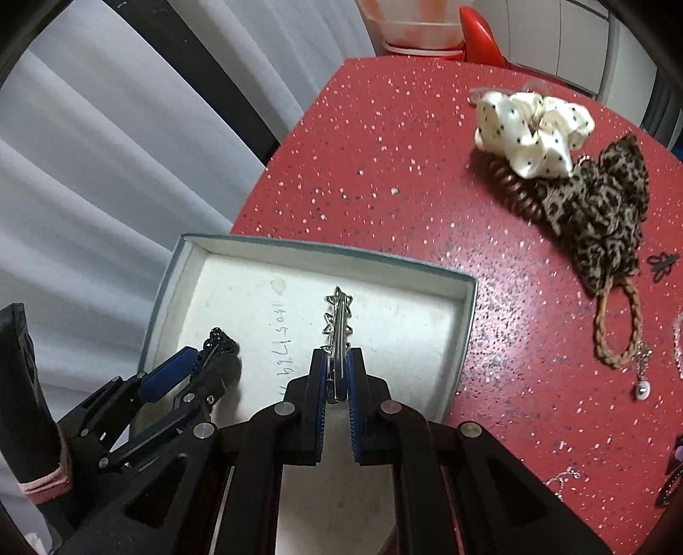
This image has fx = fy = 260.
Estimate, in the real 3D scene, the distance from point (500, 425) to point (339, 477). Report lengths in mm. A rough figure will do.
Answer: About 95 mm apart.
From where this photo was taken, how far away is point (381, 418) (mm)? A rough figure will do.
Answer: I'd estimate 70 mm.
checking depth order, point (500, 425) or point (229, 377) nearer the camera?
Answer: Should be point (500, 425).
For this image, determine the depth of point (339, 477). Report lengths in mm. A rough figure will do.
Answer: Maybe 124 mm.
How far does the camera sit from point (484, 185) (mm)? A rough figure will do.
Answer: Its depth is about 150 mm.
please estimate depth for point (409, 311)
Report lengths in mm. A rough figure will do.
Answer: About 142 mm.
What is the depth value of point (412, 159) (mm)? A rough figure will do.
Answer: About 176 mm from the camera.
